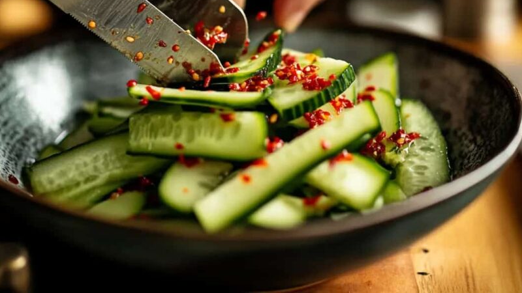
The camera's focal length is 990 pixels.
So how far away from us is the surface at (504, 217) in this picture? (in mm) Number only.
456

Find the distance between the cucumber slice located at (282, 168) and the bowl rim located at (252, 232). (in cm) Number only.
4.2

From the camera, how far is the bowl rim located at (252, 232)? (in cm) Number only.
33.1

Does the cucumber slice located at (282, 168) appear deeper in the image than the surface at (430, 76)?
Nope

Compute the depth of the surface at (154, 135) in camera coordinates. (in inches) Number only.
15.5

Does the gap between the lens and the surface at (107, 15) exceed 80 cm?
Nope

